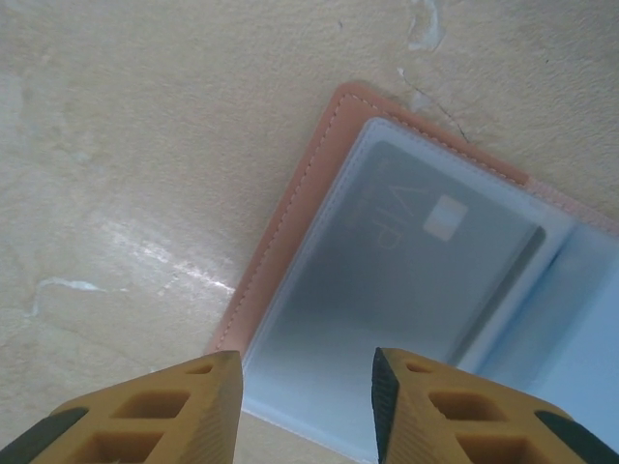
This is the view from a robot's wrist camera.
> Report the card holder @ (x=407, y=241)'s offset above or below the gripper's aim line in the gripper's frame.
up 2.1 centimetres
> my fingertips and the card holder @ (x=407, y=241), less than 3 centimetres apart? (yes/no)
no
